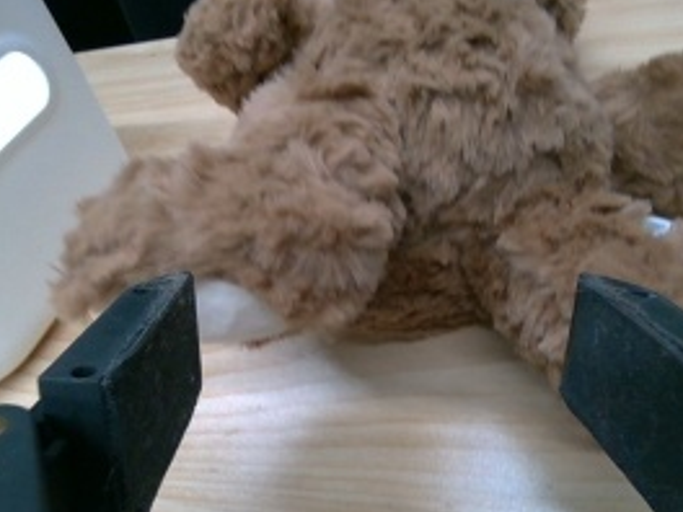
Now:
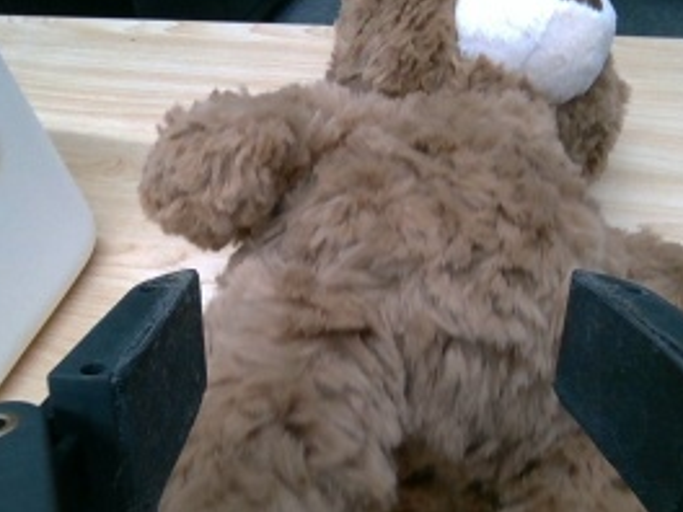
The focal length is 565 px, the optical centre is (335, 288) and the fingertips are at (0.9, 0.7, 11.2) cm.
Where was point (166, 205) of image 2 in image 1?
[199, 53]
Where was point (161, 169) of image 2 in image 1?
[193, 27]
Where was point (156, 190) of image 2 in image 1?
[190, 46]
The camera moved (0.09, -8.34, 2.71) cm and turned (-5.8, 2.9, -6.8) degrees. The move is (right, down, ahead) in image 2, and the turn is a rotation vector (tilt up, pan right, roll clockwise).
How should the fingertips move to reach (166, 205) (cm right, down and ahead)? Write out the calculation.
In image 1: (199, 53)
Lens distortion: small
Corrected for the turn = (199, 53) rotated by (5.8, -2.9, 6.8) degrees = (195, -38)
Parallax in y = -38 - 205 = -243 px
Pixels from centre = -38 - 288 = -326 px
Depth = (focal length * move down - pixels from centre * move ahead) / parallax = (565 * (-8.34) - (-326) * 2.71) / (-243) = (-4712.1 - (-883.46)) / (-243) = -3828.64 / (-243) = 15.8 cm
Right of the camera = (x - centre x) * depth / focal length = (166 - 335) * 15.8 / 565 = -4.7 cm
Down from the camera = (y - centre y) * depth / focal length = (205 - 288) * 15.8 / 565 = -2.3 cm
Offset = (right, down, depth) - fingertips = (-4.7, -2.3, 15.8) - (0.9, 0.7, 11.2) = (-5.6, -3.0, 4.6) cm
Is that point where the fingertips would close? no
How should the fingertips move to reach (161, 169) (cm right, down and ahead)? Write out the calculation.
In image 1: (193, 27)
Lens distortion: small
Corrected for the turn = (193, 27) rotated by (5.8, -2.9, 6.8) degrees = (191, -68)
Parallax in y = -68 - 169 = -237 px
Pixels from centre = -68 - 288 = -356 px
Depth = (focal length * move down - pixels from centre * move ahead) / parallax = (565 * (-8.34) - (-356) * 2.71) / (-237) = (-4712.1 - (-964.76)) / (-237) = -3747.34 / (-237) = 15.8 cm
Right of the camera = (x - centre x) * depth / focal length = (161 - 335) * 15.8 / 565 = -4.9 cm
Down from the camera = (y - centre y) * depth / focal length = (169 - 288) * 15.8 / 565 = -3.3 cm
Offset = (right, down, depth) - fingertips = (-4.9, -3.3, 15.8) - (0.9, 0.7, 11.2) = (-5.8, -4.0, 4.6) cm
Is that point where the fingertips would close? no
